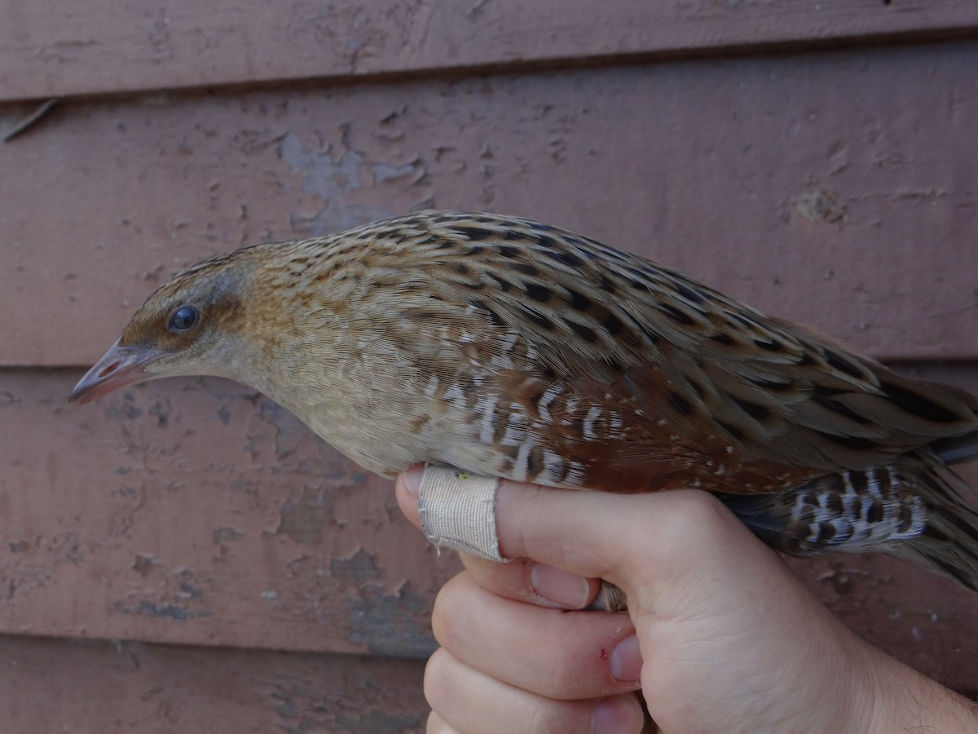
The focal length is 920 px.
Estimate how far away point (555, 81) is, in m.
0.29
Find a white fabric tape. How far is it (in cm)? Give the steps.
Position in the image: (460, 510)
Opposite edges: (425, 465), (503, 562)
Size in pixels = √((503 - 425)² + (562 - 465)²) = 124 px
True size ≈ 3.0 cm
Distance = focal length · true size / size in pixels = 920 · 3.0 / 124 = 22.3 cm
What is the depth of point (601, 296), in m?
0.22
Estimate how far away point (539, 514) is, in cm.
22.0
